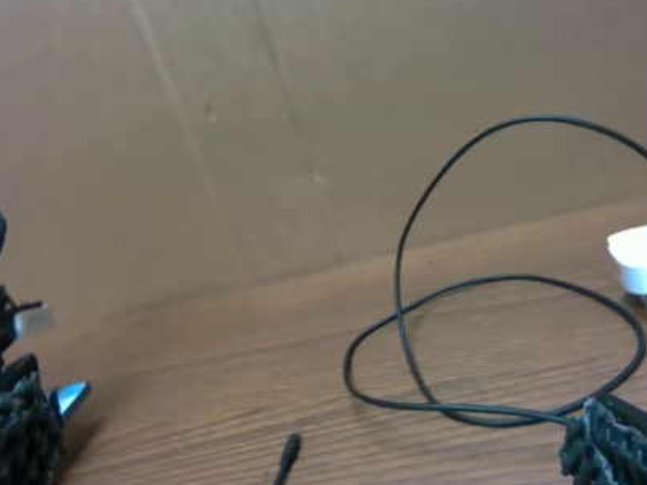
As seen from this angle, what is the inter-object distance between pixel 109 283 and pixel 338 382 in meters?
0.45

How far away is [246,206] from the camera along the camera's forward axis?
0.66 metres

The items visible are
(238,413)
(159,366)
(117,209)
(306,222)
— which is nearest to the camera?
(238,413)

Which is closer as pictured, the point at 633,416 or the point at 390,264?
the point at 633,416

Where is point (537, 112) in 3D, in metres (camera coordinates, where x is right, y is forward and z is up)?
(0.227, 0.548, 0.138)

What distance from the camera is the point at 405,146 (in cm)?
59.1

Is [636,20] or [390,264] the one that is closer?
[636,20]

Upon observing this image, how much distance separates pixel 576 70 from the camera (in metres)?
0.52

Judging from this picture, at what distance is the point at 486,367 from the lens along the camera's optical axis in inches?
15.85

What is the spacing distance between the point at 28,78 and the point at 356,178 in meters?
0.44

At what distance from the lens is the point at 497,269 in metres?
0.52

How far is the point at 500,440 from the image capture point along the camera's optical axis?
33.6cm

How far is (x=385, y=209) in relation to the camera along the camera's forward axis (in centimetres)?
62.5

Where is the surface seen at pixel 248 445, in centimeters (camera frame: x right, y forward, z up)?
(-5.9, 41.8, -15.9)

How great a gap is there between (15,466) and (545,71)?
56.8cm

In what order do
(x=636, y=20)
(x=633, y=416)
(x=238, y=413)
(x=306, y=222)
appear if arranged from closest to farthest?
(x=633, y=416)
(x=238, y=413)
(x=636, y=20)
(x=306, y=222)

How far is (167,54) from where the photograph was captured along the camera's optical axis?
1.999 ft

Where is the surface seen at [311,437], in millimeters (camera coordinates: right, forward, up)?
(-9, 401, -147)

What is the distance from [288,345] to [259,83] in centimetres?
29.7

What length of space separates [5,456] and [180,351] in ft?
1.78

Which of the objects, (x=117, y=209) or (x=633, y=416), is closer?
(x=633, y=416)

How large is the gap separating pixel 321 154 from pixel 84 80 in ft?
1.02

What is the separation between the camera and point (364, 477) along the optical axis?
35.0 centimetres
